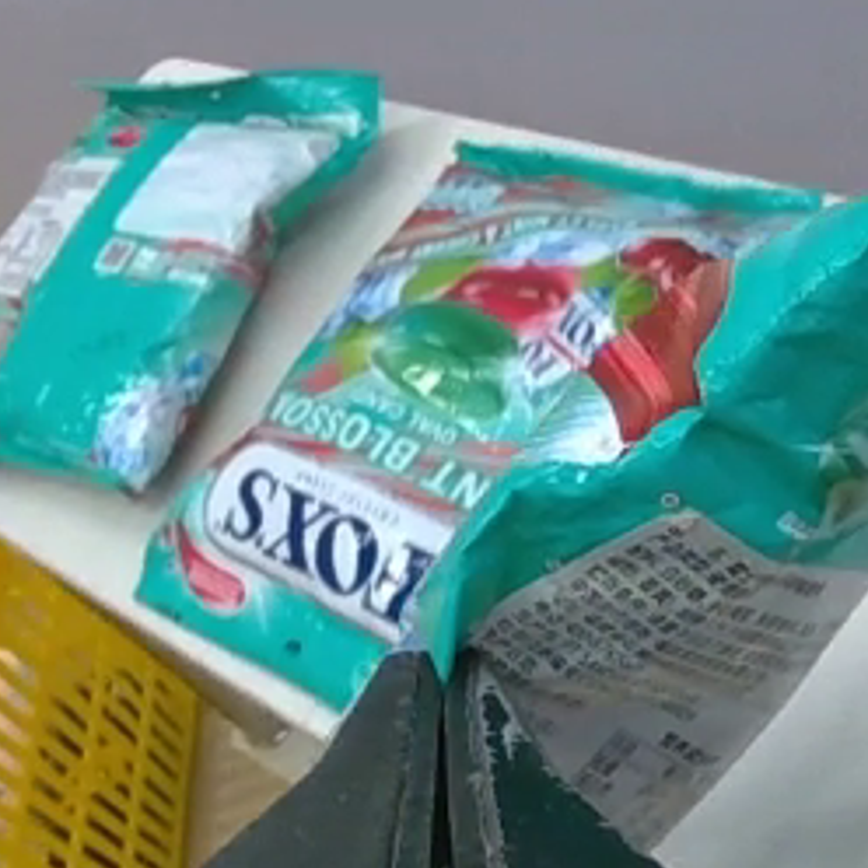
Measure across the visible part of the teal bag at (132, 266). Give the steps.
Actual size ≈ 15.2 cm
Endpoints: (9, 460), (256, 74)
Size in pixels = √((256 − 9)² + (460 − 74)²) = 458 px
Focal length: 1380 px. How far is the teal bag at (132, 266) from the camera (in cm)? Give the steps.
Depth = focal length × actual size / size in pixels = 1380 × 15.2 / 458 = 45.8 cm
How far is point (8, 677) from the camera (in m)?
0.623
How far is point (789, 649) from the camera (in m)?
0.156
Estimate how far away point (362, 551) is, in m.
0.341
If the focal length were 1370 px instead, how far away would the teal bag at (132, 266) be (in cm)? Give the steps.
Depth = focal length × actual size / size in pixels = 1370 × 15.2 / 458 = 45.5 cm
